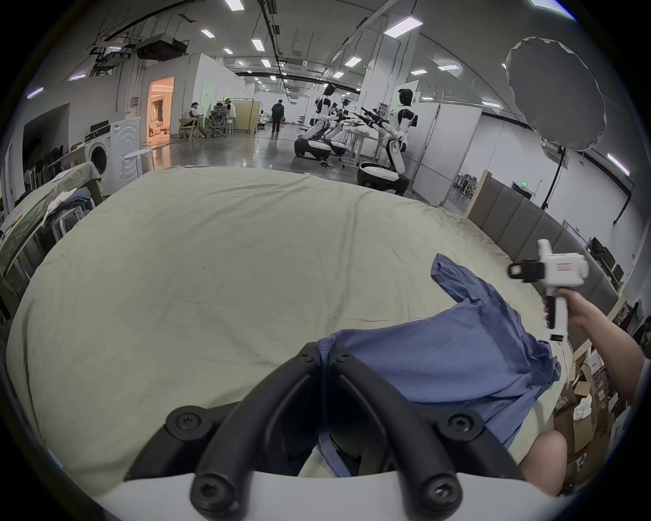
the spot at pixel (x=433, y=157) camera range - 2.598 m
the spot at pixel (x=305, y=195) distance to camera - 0.638 m
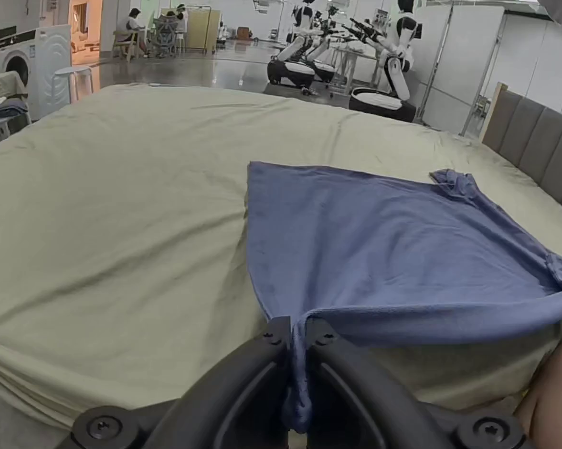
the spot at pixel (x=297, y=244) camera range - 0.333 m
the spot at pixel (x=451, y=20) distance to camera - 2.353 m
